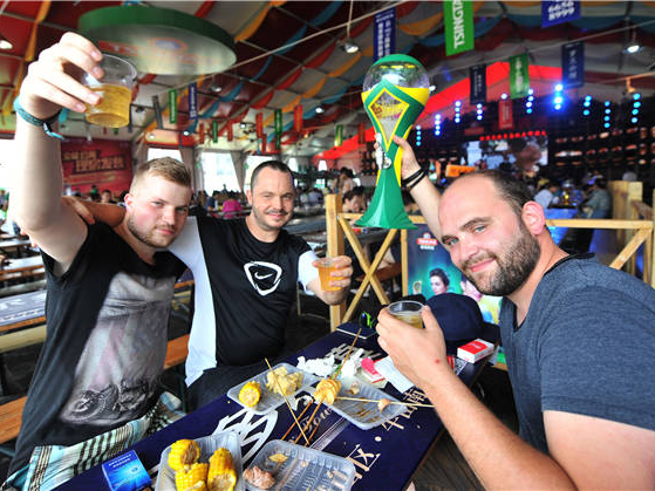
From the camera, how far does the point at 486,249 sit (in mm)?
1176

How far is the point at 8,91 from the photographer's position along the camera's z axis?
10.9m

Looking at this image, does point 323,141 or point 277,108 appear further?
point 323,141

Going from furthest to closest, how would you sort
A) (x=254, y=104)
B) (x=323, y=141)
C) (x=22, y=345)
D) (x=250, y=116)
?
(x=323, y=141) → (x=250, y=116) → (x=254, y=104) → (x=22, y=345)

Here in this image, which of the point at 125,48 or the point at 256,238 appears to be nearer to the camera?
the point at 256,238

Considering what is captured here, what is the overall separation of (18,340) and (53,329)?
1976 mm

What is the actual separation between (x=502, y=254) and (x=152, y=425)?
5.82 feet

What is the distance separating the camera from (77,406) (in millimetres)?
1539

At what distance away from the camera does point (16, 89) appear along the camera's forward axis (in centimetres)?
1026

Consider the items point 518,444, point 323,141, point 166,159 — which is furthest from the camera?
point 323,141

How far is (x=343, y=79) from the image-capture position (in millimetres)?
15815

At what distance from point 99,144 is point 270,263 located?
59.4 feet

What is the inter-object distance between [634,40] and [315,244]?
9.07 metres

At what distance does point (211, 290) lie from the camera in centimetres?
220

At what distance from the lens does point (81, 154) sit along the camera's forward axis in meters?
16.0

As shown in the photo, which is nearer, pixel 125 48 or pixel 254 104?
pixel 125 48

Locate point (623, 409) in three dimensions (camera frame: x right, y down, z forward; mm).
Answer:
(615, 340, 734)

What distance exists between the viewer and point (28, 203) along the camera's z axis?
118cm

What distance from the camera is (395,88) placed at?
1277 mm

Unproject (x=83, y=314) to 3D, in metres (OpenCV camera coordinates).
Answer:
(-1.06, 0.30, 1.55)

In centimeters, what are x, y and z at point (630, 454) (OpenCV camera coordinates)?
(62, 43, 73)

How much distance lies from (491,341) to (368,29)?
12.7 m

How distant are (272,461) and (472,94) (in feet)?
37.4
